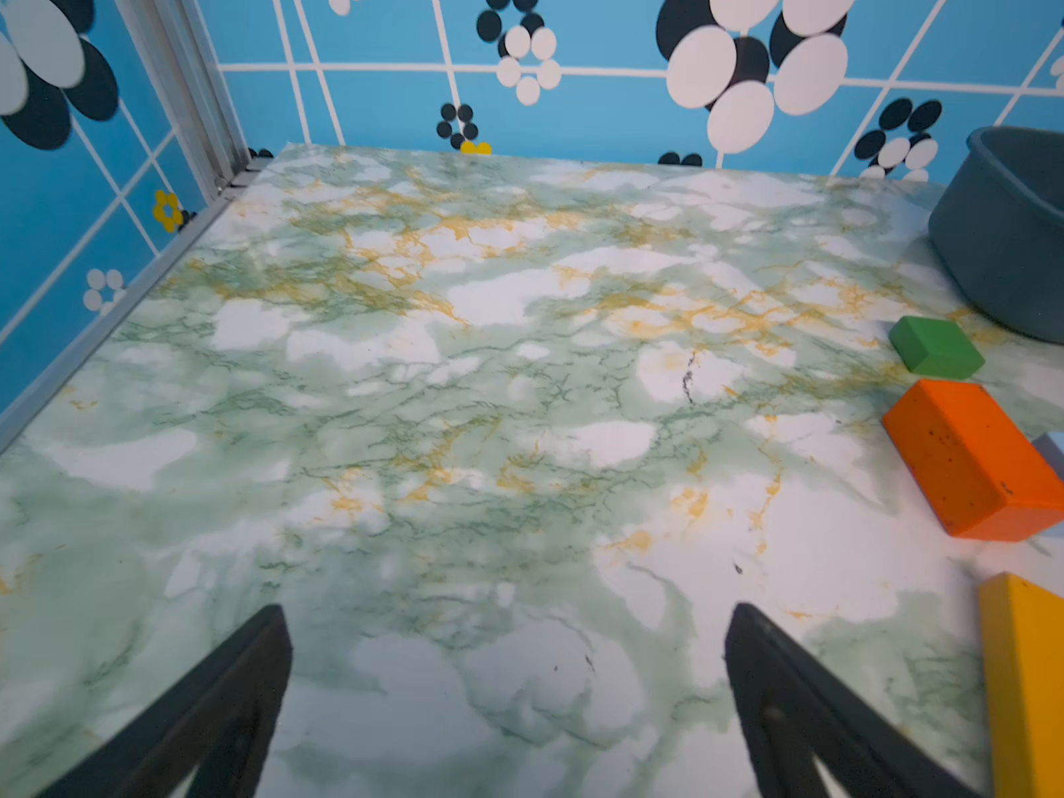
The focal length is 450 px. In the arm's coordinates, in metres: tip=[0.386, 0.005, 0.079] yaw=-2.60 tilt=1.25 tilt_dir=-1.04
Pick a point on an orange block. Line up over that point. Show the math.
Orange block: at (972, 456)
Going straight down, the gripper lands at: (490, 706)
Error right in the picture ≈ 0.194 m
Error up in the picture ≈ 0.075 m
Picture right, in the arm's axes = (cos(yaw), sin(yaw)) = (cos(-2.60), sin(-2.60)) = (-0.857, -0.516)
Picture up, in the arm's axes = (-sin(yaw), cos(yaw)) = (0.516, -0.857)
Move = error right × picture right + error up × picture up = 0.194 × (-0.857, -0.516) + 0.075 × (0.516, -0.857) = (-0.128, -0.164) m
Goal = tip + move = (0.386, 0.005) + (-0.128, -0.164) = (0.258, -0.159) m
Length of the move = √((-0.128)² + (-0.164)²) = 0.208 m
Lined up before the move (within 0.02 m)? 0.208 ≥ 0.02, so no
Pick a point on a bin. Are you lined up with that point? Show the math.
Bin: at (1013, 242)
Going straight down, the gripper lands at: (490, 706)
Error right in the picture ≈ 0.300 m
Error up in the picture ≈ 0.201 m
Picture right, in the arm's axes = (cos(yaw), sin(yaw)) = (cos(-2.60), sin(-2.60)) = (-0.857, -0.516)
Picture up, in the arm's axes = (-sin(yaw), cos(yaw)) = (0.516, -0.857)
Move = error right × picture right + error up × picture up = 0.300 × (-0.857, -0.516) + 0.201 × (0.516, -0.857) = (-0.153, -0.327) m
Goal = tip + move = (0.386, 0.005) + (-0.153, -0.327) = (0.233, -0.322) m
Length of the move = √((-0.153)² + (-0.327)²) = 0.361 m
Lined up (within 0.02 m)? 0.361 ≥ 0.02, so no
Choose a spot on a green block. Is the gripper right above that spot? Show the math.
Green block: at (933, 344)
Going straight down, the gripper lands at: (490, 706)
Error right in the picture ≈ 0.240 m
Error up in the picture ≈ 0.152 m
Picture right, in the arm's axes = (cos(yaw), sin(yaw)) = (cos(-2.60), sin(-2.60)) = (-0.857, -0.516)
Picture up, in the arm's axes = (-sin(yaw), cos(yaw)) = (0.516, -0.857)
Move = error right × picture right + error up × picture up = 0.240 × (-0.857, -0.516) + 0.152 × (0.516, -0.857) = (-0.127, -0.254) m
Goal = tip + move = (0.386, 0.005) + (-0.127, -0.254) = (0.259, -0.249) m
Length of the move = √((-0.127)² + (-0.254)²) = 0.284 m
Lined up (within 0.02 m)? 0.284 ≥ 0.02, so no
